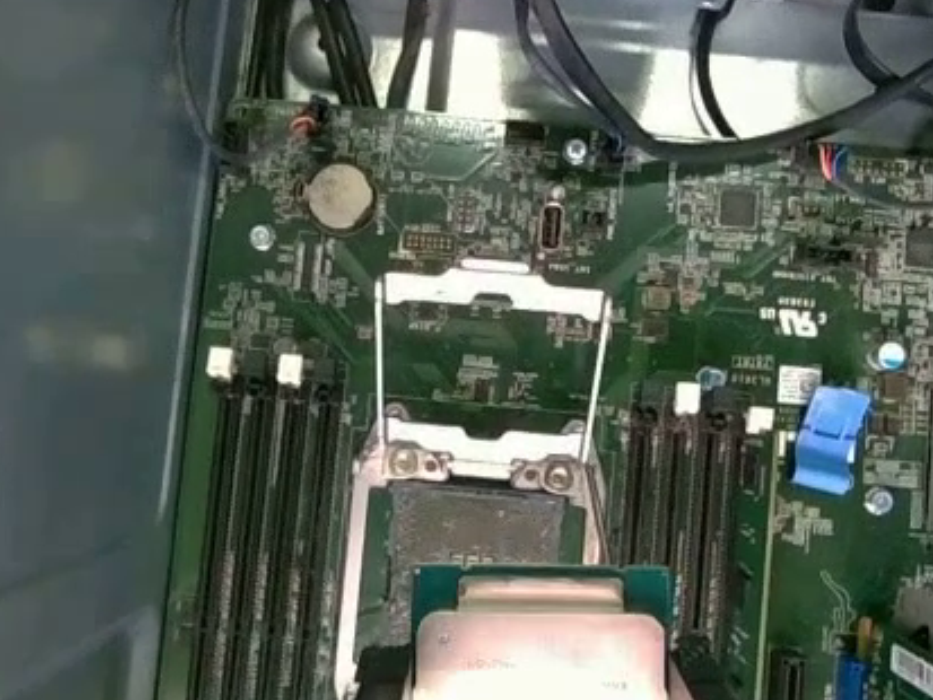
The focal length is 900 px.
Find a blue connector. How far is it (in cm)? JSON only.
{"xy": [825, 443], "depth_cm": 26.8}
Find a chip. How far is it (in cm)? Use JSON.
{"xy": [735, 202], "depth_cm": 27.8}
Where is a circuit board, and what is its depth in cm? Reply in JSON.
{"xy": [755, 285], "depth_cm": 27.6}
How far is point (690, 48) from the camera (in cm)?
29.6
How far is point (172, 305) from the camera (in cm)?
26.1
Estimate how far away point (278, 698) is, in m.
0.265
